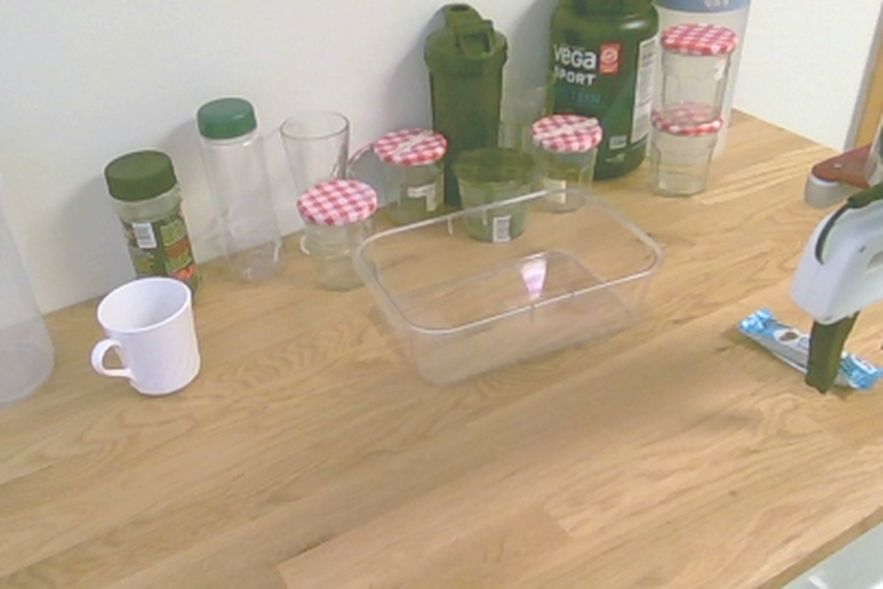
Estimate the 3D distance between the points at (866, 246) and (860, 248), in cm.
0.5
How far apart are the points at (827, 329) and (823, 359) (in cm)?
3.3
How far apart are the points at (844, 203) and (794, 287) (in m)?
0.072
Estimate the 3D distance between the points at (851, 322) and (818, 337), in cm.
3.3
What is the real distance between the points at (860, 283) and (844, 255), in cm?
3.7
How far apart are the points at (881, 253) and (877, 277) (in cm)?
1.9
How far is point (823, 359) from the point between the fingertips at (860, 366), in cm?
6.1
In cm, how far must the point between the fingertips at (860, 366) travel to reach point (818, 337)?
7.5
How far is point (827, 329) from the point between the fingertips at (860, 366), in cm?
8.6
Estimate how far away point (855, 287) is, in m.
0.589
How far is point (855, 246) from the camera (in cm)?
56.1
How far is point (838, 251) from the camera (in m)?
0.569
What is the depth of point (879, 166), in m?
0.581
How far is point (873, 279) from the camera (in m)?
0.594
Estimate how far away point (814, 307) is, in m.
0.595
